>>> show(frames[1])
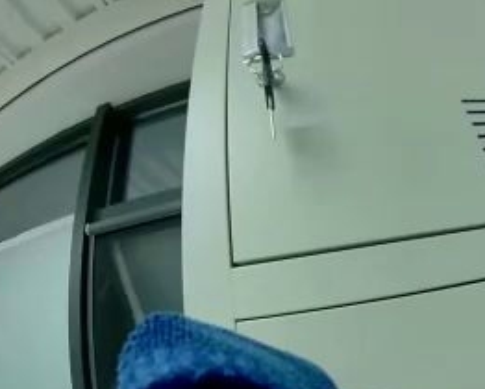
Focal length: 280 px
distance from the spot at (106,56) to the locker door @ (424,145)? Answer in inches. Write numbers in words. sixty-two inches
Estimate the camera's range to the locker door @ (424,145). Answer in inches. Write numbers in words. six inches
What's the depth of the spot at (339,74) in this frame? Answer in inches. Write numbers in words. eight inches
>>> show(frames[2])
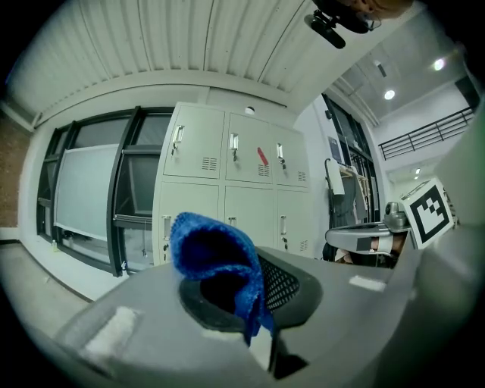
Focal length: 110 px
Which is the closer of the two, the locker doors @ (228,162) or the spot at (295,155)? the locker doors @ (228,162)
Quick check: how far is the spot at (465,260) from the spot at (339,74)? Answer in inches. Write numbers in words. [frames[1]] six inches
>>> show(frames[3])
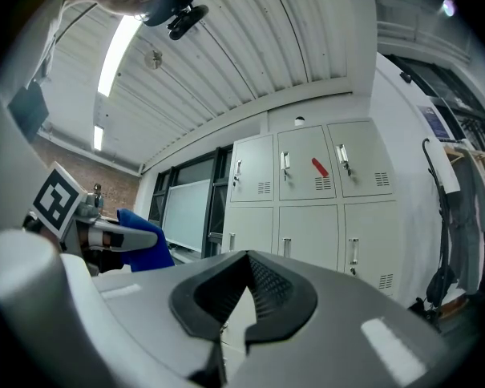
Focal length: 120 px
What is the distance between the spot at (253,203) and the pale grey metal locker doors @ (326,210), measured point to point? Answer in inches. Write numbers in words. fourteen inches
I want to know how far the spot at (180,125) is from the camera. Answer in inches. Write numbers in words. seventy-eight inches
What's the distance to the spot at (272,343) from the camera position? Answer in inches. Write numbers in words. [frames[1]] five inches
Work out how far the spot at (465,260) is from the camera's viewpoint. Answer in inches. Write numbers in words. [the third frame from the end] five inches
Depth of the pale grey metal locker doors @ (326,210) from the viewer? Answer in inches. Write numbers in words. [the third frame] eighteen inches
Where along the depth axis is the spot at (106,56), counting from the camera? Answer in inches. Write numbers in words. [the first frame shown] fifty-four inches
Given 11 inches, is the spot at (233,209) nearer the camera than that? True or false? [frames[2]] false
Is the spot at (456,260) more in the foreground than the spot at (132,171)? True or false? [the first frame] true
